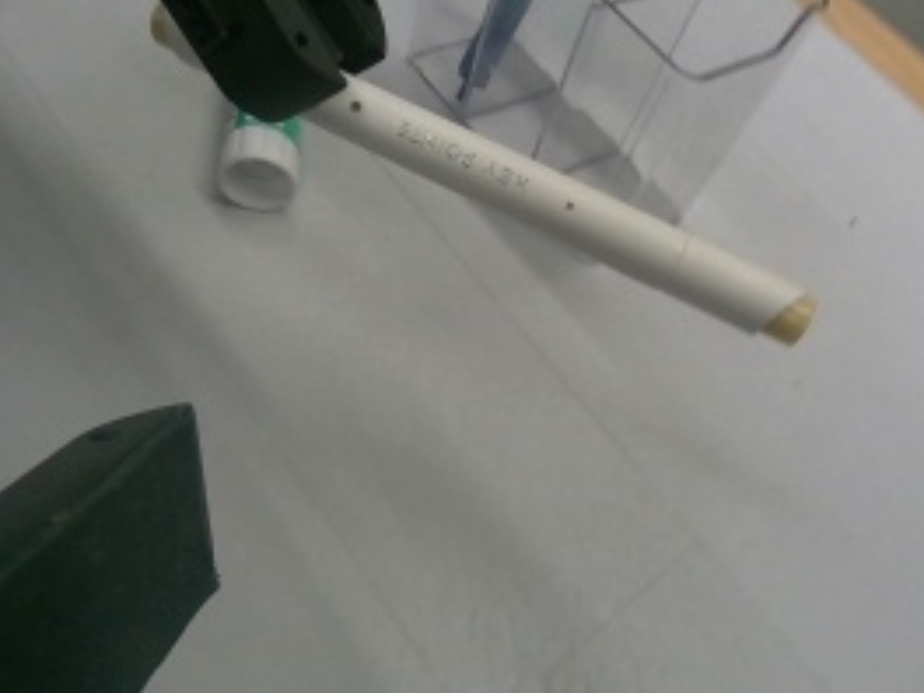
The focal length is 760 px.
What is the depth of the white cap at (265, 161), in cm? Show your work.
Actual span ≈ 2.5 cm
Edge pixels: (218, 154), (297, 167)
Apparent span = √((297 − 218)² + (167 − 154)²) = 80 px
Depth = focal length × actual span / apparent span = 760 × 2.5 / 80 = 23.8 cm
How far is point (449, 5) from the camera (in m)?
0.317
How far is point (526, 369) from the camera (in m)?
0.257
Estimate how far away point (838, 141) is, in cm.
37.9
